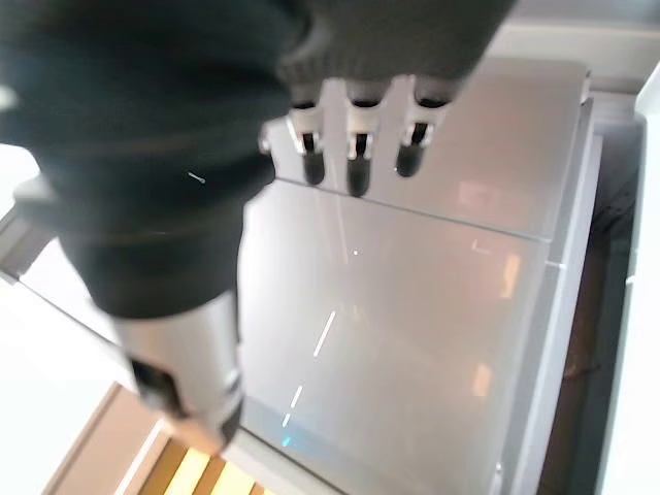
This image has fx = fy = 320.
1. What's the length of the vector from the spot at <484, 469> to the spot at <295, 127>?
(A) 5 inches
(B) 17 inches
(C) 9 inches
B
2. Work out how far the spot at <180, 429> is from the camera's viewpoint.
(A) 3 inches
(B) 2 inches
A
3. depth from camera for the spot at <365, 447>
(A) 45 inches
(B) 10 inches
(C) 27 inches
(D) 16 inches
D
